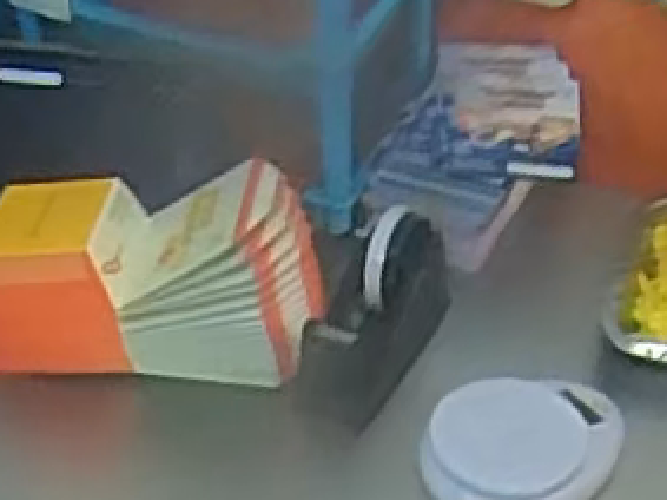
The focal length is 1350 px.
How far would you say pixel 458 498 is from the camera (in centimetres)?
90.9

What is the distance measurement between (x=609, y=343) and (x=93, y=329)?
0.38 metres

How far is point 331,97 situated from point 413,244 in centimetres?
22.4

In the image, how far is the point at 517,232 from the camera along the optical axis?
1.13m

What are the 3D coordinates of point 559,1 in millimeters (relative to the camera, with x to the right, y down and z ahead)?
(188, -205, 1130)

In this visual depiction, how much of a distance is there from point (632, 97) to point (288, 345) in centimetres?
39.6

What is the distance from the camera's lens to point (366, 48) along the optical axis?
112.5 cm

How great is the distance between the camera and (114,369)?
1.00 meters

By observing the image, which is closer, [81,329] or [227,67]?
[81,329]

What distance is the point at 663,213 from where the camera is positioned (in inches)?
42.81

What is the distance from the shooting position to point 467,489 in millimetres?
905

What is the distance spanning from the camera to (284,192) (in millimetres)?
968

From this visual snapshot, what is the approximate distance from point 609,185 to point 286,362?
0.38 m

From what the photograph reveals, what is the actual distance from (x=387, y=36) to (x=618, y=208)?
0.25 m

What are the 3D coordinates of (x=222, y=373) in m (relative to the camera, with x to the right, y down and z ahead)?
(-0.082, 0.092, 1.001)

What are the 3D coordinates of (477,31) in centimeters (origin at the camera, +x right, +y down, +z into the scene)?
(12.7, -19.1, 120.0)

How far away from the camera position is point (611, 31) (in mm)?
1147

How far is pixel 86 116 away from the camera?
112.2 cm

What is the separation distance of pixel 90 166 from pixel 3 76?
0.359 ft
